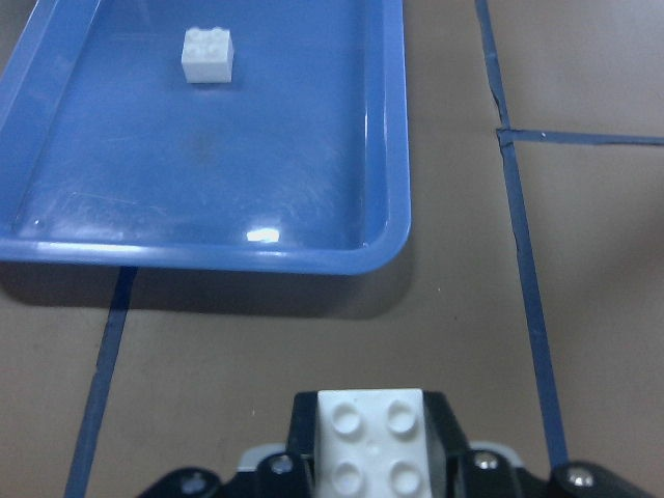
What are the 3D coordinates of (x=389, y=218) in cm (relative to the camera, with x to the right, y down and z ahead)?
(3.1, -1.7, 27.0)

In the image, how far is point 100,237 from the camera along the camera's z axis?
29.8cm

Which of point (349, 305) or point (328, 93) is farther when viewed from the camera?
point (328, 93)

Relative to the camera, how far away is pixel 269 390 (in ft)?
0.84

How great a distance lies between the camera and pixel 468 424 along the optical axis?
0.25 m

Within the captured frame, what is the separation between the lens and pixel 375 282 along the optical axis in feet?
0.94

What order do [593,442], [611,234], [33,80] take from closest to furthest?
[593,442] < [611,234] < [33,80]

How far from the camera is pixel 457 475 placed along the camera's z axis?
11.6cm

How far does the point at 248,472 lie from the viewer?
11.2 centimetres

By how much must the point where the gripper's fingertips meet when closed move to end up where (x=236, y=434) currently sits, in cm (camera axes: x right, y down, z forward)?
(-6.2, 3.7, 8.6)

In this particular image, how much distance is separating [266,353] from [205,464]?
0.203 ft

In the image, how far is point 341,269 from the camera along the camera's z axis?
0.869ft

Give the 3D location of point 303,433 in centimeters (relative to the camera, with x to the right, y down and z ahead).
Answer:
(-0.8, 5.0, 13.1)

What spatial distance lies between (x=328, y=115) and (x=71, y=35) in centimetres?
21.3

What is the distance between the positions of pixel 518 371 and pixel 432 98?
206 mm

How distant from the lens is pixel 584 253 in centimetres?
30.1

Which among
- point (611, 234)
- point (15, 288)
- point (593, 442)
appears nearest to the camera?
point (593, 442)

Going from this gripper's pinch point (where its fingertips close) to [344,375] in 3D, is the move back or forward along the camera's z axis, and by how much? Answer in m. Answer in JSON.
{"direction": "forward", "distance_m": 0.100}

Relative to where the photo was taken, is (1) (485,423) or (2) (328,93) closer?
(1) (485,423)

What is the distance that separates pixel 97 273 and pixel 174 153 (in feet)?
0.31

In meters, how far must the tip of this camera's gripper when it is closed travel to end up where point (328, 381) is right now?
0.10

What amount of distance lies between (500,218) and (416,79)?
0.13m

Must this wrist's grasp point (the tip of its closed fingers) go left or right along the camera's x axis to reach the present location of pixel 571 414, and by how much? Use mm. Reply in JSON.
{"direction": "right", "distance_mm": 114}

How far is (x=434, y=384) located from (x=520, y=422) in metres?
0.05

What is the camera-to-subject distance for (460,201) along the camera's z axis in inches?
12.46

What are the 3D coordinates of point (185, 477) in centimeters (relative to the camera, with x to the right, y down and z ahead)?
(-3.2, 5.0, 10.5)

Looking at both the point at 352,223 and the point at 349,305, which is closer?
the point at 349,305
